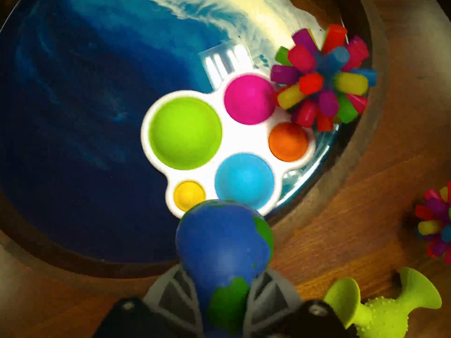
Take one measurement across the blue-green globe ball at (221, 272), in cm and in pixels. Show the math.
Physical size ≈ 3.7 cm
Opposite edges: (193, 282), (270, 258)
Size in the image = √((270 - 193)² + (282 - 258)²) = 81 px
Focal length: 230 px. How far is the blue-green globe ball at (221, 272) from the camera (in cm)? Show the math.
Depth = focal length × physical size / size in the image = 230 × 3.7 / 81 = 10.5 cm
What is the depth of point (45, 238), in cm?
19.1
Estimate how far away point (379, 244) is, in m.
0.206
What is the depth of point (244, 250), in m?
0.099
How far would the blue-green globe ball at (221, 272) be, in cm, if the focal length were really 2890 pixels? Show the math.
Depth = focal length × physical size / size in the image = 2890 × 3.7 / 81 = 132.0 cm
